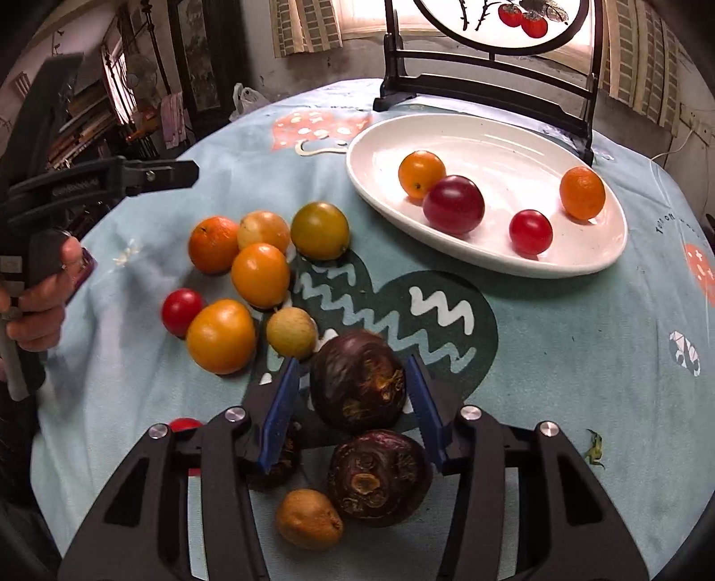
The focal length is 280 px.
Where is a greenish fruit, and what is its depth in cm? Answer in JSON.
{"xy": [320, 230], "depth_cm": 16.5}
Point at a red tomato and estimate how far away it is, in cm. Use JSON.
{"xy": [531, 231], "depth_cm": 14.1}
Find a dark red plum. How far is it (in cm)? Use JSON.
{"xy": [454, 204], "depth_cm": 15.2}
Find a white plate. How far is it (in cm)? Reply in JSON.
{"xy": [505, 148], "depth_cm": 25.3}
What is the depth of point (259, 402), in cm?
8.5
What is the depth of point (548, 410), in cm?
10.4
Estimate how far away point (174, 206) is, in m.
0.266
